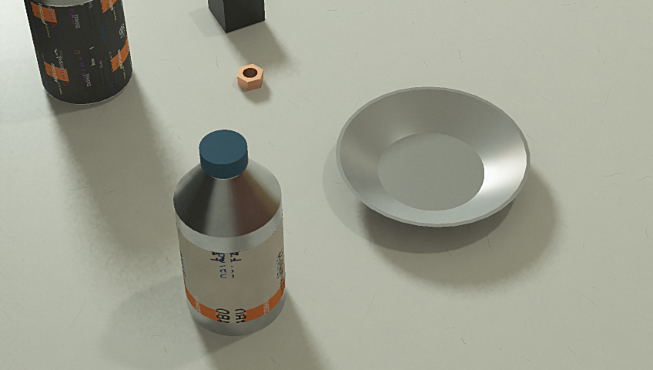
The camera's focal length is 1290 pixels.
Q1. camera to the plate seen at (433, 156) distance pls
A1. 0.991 m.

Q2. Depth of the bottle seen at (231, 238) from the viewer?
A2. 0.806 m.

Q3. Report the depth value at the spot at (426, 95).
A3. 1.013 m.

Q4. distance from camera to the spot at (68, 94)?
A4. 1.024 m.

Q5. Estimate the distance between the camera and the nut seen at (250, 72).
A5. 1.055 m.

Q6. Report the depth value at the spot at (217, 162).
A6. 0.786 m.

Q7. depth of the spot at (168, 200)
A7. 0.966 m.

Q8. How far is the plate seen at (433, 156) away from the spot at (168, 200)?
A8. 0.205 m.

